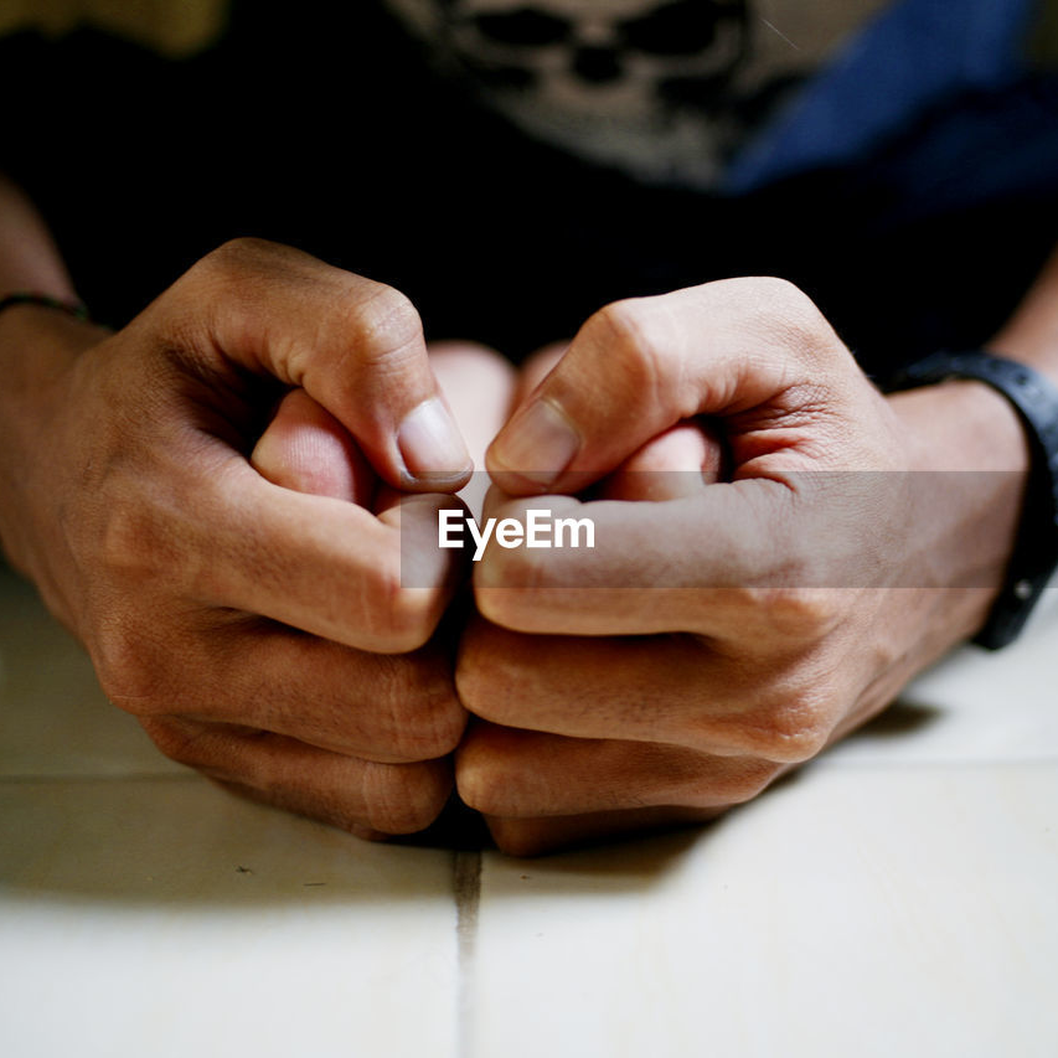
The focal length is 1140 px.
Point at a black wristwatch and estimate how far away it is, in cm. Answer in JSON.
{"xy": [1046, 486], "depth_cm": 22.7}
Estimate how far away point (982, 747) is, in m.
0.22
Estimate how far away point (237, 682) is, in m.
0.17
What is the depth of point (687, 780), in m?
0.18
